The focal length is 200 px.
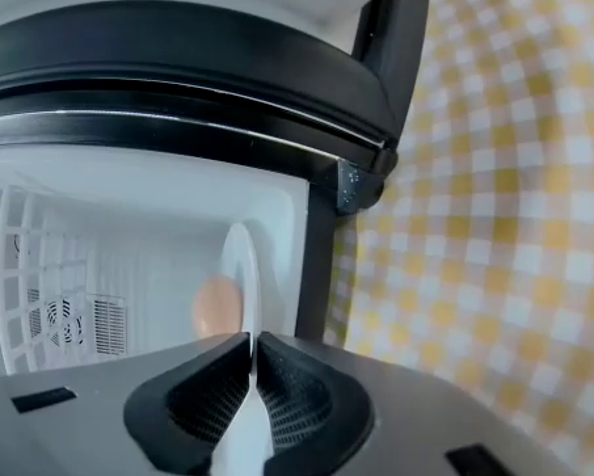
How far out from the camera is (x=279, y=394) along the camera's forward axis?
82 mm

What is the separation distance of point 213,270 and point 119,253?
5.73 inches

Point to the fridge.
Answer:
(135, 59)

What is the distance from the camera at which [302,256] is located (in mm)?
114

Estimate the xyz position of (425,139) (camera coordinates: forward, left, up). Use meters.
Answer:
(0.099, -0.073, 0.053)

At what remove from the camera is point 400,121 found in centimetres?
7.2

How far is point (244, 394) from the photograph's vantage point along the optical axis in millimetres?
93

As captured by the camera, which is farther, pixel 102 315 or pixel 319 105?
pixel 102 315

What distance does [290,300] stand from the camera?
111mm

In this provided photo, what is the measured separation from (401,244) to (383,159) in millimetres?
50

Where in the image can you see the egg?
(214, 303)

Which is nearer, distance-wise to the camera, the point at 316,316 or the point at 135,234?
the point at 316,316

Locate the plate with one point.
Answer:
(241, 255)

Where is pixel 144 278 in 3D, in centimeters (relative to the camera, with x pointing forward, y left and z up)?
(23.3, 21.9, -6.2)

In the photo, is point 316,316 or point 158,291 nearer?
point 316,316

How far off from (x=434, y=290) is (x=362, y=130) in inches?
3.15

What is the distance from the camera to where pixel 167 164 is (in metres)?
0.082

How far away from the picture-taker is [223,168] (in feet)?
0.309

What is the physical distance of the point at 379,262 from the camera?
12.2cm

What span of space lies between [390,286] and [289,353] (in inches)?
2.70
